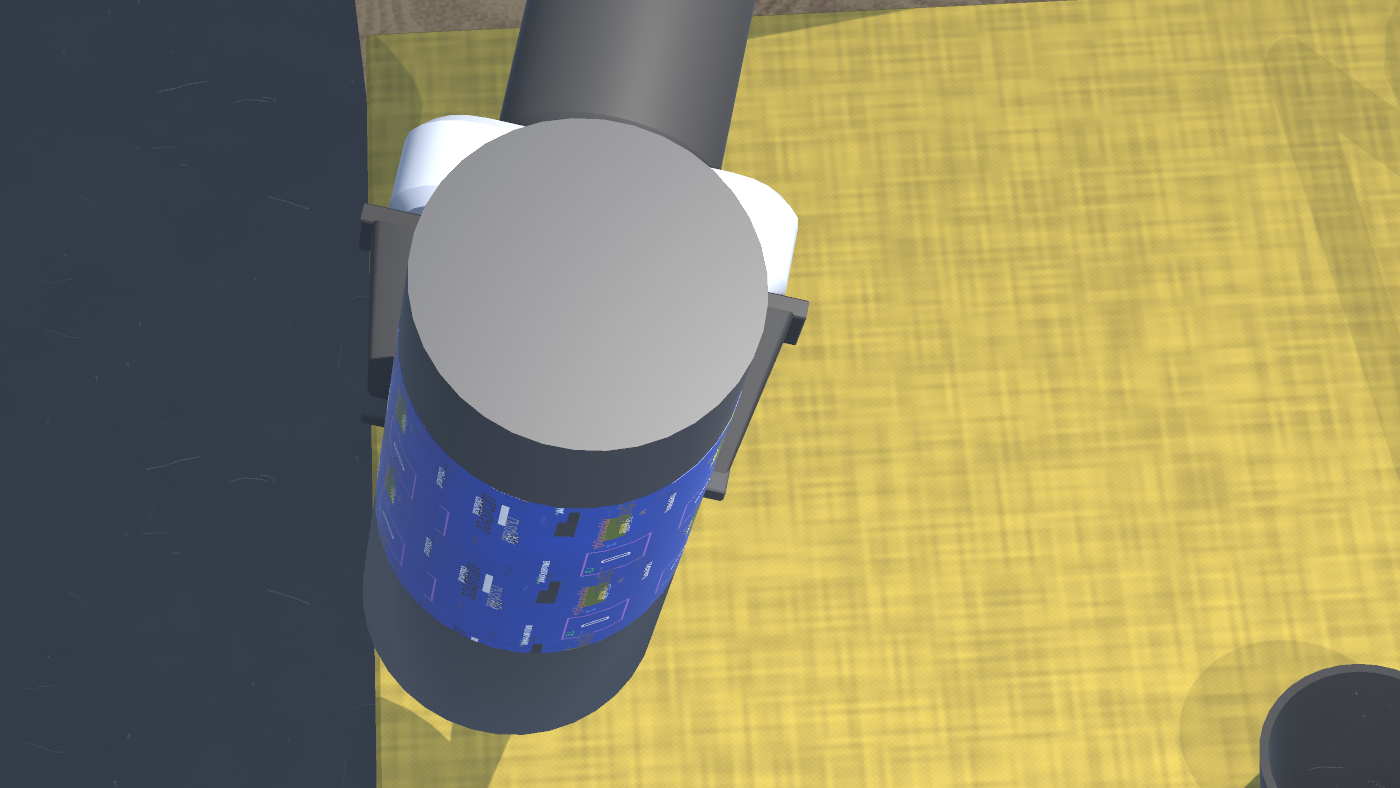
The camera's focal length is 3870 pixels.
Query: How far back from the lens is the bottle @ (554, 417)? I need it in metres.
Result: 0.9 m
Query: From where this photo was taken, how far away is the spot at (902, 641)? I need it in metres.
Result: 1.4 m
Query: Give me the depth of the spot at (91, 775). I need it in metres.
Result: 2.2 m
Query: Camera distance of the spot at (195, 164)? I need it in metres.
Result: 2.4 m
Query: What's the as-the-crow-flies distance from the bottle @ (554, 417) to the spot at (902, 641)? I need it in metres.
Result: 0.5 m
